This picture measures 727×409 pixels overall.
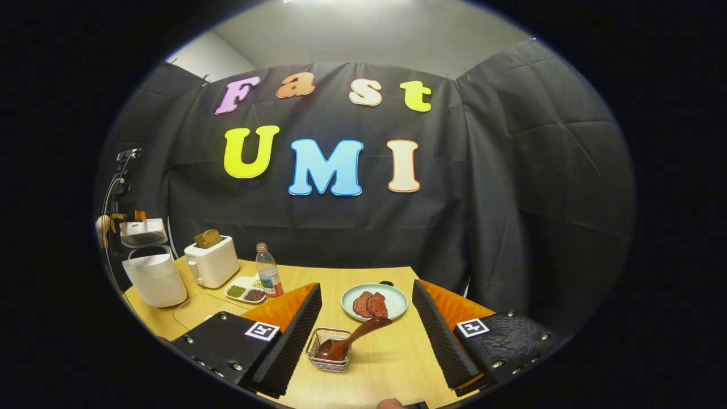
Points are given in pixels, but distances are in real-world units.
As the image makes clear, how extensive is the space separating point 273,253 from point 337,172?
1.889 ft

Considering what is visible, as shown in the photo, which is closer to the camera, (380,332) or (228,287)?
(380,332)

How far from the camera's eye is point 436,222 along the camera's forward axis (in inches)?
34.90

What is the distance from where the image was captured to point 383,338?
0.33 meters

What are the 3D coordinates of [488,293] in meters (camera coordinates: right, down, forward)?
(0.578, 0.455, 0.600)

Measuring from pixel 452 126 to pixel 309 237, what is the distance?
1.05m

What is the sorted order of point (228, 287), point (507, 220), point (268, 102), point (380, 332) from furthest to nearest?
point (268, 102) > point (507, 220) > point (228, 287) > point (380, 332)

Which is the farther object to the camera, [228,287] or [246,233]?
[246,233]

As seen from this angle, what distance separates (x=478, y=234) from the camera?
0.72m

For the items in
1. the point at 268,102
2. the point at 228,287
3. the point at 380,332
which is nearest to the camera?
the point at 380,332

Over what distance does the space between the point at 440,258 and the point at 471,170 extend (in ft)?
1.79

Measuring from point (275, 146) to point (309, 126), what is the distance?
209 millimetres

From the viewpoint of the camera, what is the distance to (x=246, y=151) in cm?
77.1

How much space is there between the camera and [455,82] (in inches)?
33.68

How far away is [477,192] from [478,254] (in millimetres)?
345

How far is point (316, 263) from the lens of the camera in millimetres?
861

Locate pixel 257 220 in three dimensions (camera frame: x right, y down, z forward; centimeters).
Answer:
(-55.5, 7.7, 82.1)

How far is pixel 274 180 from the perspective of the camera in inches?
32.12

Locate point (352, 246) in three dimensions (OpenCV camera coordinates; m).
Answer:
(-0.059, 0.218, 0.869)

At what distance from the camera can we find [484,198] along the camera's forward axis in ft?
2.44

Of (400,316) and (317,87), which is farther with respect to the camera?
(317,87)

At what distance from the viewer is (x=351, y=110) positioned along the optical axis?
82.9cm

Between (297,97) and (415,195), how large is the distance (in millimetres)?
892
